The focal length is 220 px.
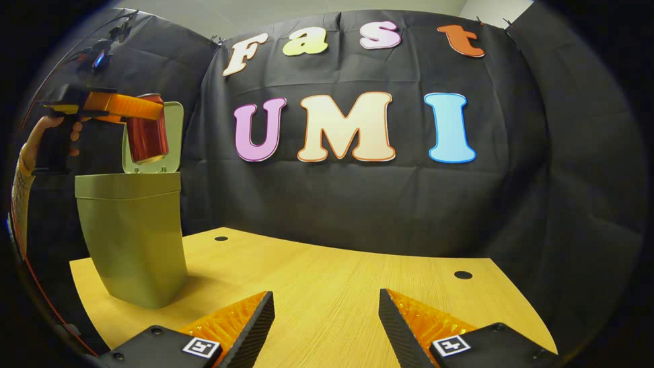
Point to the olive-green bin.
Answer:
[131,239]

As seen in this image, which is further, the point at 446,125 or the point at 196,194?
the point at 196,194

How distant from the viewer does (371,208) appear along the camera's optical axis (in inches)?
28.88

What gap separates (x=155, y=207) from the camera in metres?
0.30

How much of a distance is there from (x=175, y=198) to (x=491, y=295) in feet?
2.41

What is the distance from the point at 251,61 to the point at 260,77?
7.14 inches

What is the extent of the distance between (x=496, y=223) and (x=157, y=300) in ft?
3.11

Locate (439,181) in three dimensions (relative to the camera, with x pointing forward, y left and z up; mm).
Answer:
(652, -361, 19)

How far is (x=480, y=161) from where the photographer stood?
60.1 centimetres

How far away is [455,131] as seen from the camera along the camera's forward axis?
2.079 feet

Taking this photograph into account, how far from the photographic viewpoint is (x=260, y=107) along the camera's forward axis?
0.92 metres

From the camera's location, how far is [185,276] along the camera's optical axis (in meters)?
0.39

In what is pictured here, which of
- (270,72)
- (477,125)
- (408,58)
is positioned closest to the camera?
(477,125)

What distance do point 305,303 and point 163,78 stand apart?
1322 millimetres

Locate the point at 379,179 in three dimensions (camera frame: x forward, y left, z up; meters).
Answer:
(0.725, -0.176, 0.019)

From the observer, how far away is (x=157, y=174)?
304mm

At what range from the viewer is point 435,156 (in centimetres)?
65.9

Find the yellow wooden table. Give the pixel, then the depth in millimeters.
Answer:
(342, 286), 439 millimeters

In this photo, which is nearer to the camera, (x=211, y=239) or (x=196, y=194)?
(x=211, y=239)
